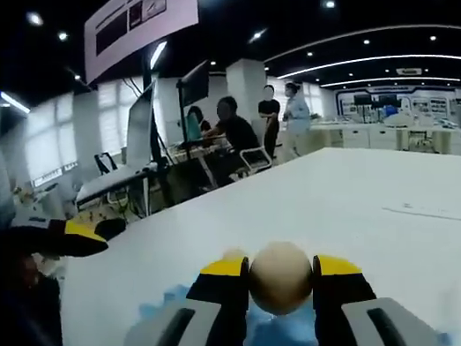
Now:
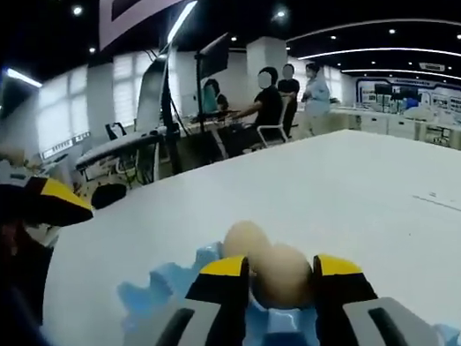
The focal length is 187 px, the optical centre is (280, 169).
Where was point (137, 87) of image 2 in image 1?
[122, 117]
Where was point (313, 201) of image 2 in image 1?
[295, 223]
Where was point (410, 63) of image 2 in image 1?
[387, 70]
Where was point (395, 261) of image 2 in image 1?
[369, 269]
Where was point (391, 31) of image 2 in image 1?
[366, 41]
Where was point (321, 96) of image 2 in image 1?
[301, 114]
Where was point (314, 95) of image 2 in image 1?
[294, 114]
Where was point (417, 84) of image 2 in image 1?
[396, 90]
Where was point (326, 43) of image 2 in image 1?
[304, 60]
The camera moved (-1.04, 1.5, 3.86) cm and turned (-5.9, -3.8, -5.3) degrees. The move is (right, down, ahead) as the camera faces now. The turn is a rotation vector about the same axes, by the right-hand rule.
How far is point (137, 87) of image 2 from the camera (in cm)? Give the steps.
Same point in image 1: (122, 117)
Lens distortion: too large to triangulate
Depth by eye: about 281.7 cm
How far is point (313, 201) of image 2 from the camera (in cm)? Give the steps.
Same point in image 1: (295, 223)
Lens distortion: small
Without the rotation = (295, 223) rotated by (5.9, 3.8, 5.3) degrees = (303, 205)
Shift in x = 303 - 313 = -10 px
Pixels from centre = 303 - 280 = 23 px
Depth = (focal length * move right - pixels from centre * move ahead) / shift = (187 * (-1.04) - 23 * 3.86) / (-10) = (-194.48 - 88.78) / (-10) = -283.26 / (-10) = 28.3 cm
